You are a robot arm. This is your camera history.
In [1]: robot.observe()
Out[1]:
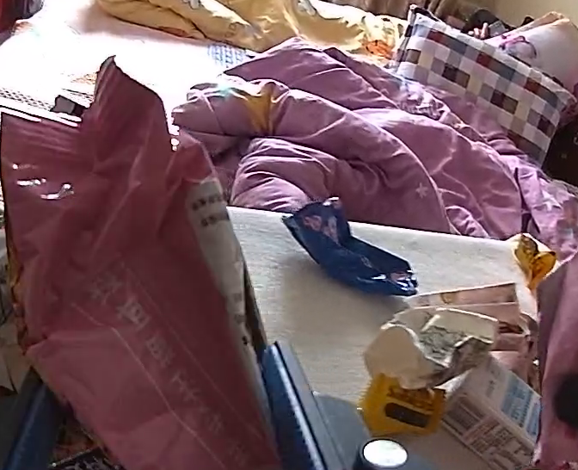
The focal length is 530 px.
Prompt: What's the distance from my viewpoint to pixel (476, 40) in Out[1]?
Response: Looks like 1.72 m.

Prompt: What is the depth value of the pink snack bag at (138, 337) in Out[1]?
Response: Maybe 0.10 m.

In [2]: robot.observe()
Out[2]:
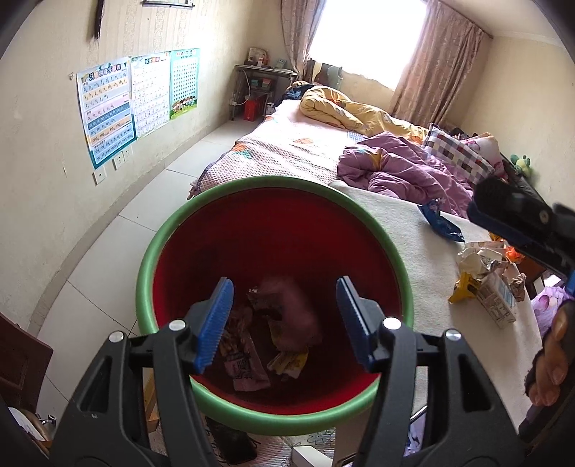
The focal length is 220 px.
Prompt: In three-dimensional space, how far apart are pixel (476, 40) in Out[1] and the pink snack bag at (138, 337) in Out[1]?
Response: Around 1.90 m.

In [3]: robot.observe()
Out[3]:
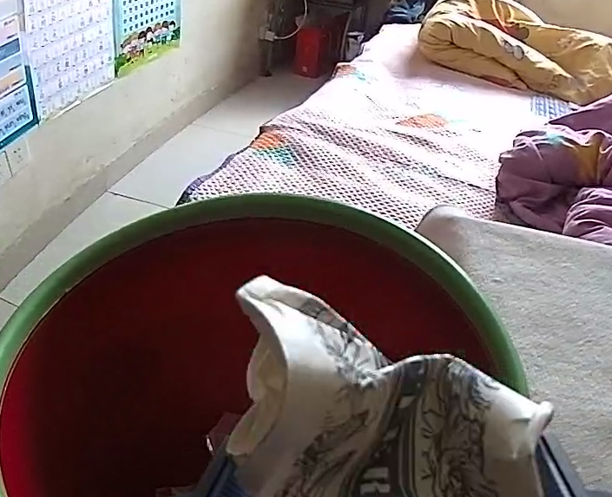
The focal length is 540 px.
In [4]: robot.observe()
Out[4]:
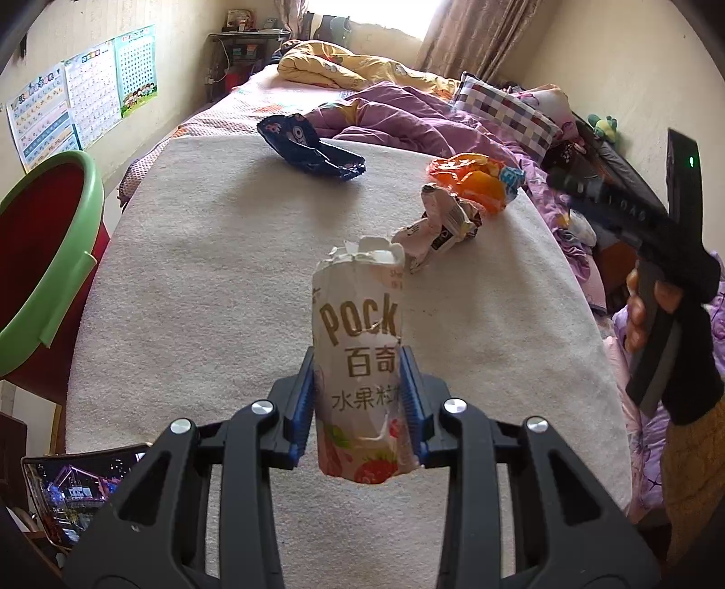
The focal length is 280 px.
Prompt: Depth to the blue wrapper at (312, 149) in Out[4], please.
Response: Roughly 0.25 m.

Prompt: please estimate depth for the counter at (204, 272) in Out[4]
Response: Depth: 0.18 m.

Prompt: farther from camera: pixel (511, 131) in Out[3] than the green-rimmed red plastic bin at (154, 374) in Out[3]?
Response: Yep

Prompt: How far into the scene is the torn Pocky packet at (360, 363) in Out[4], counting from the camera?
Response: It's roughly 0.09 m from the lens.

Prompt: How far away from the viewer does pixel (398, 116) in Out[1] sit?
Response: Depth: 1.29 m.

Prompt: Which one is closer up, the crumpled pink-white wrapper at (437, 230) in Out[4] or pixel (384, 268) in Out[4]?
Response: Pixel (384, 268) in Out[4] is closest.

